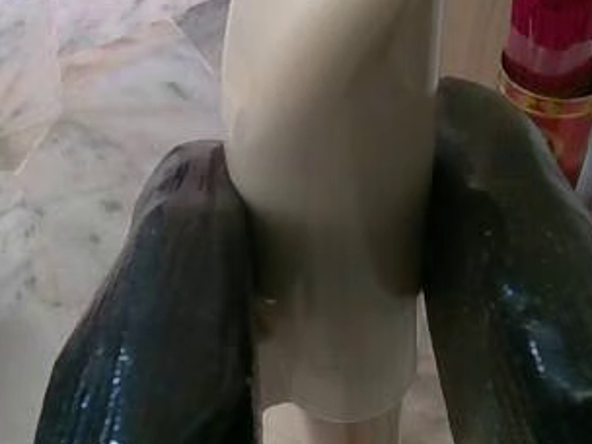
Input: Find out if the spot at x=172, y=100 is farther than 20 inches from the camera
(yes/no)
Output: Yes.
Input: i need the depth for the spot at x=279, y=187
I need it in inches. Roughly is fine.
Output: 3 inches.
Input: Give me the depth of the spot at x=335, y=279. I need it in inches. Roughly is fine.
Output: 3 inches.
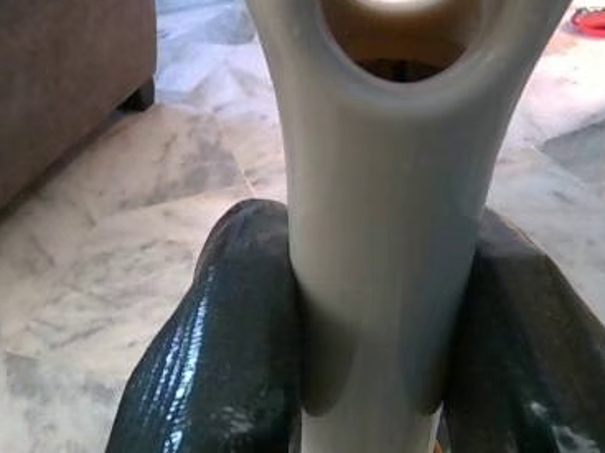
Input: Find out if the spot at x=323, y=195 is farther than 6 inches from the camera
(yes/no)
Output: No.
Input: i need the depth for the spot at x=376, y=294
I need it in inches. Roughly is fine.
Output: 3 inches.
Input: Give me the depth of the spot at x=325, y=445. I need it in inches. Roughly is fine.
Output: 4 inches.
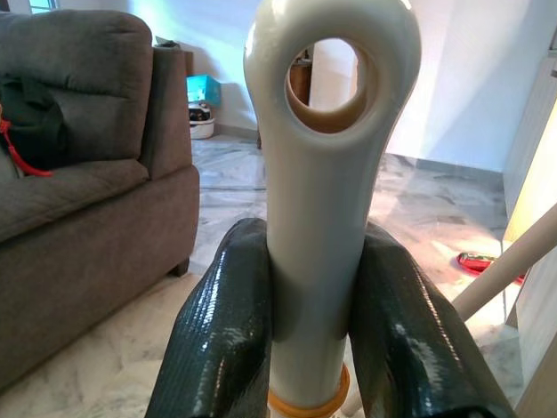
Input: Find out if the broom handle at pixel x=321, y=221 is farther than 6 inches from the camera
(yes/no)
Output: No.
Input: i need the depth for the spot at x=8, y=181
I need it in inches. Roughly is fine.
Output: 34 inches.
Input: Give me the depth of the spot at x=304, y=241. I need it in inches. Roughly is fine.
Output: 3 inches.
